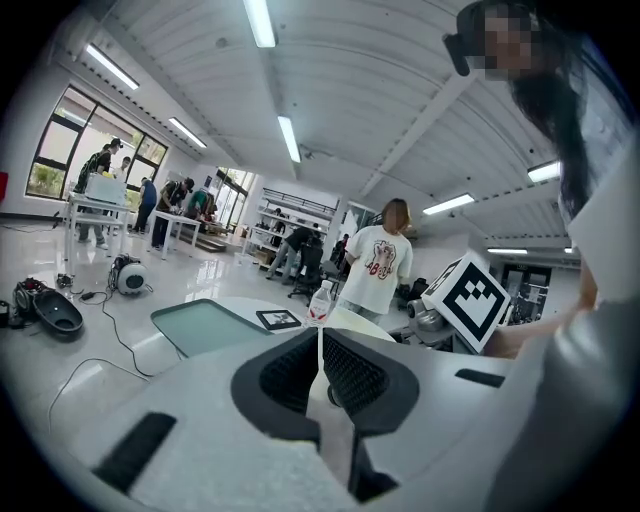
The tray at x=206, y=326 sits 35.6 centimeters from the camera.
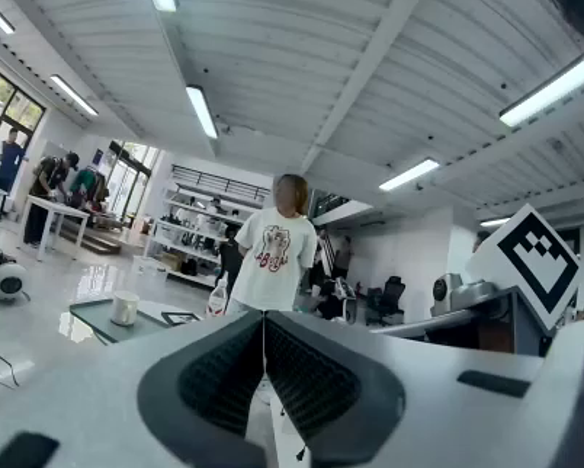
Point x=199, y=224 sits 374.5 centimeters from the camera.
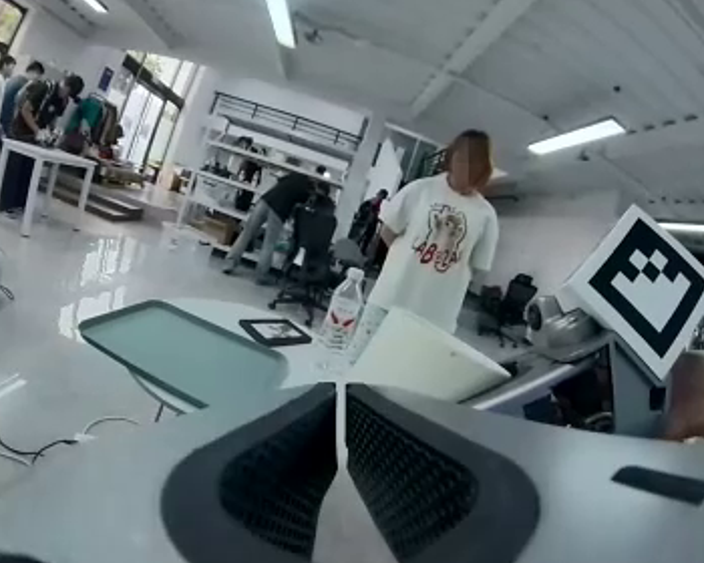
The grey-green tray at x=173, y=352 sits 48.5 centimeters from the camera.
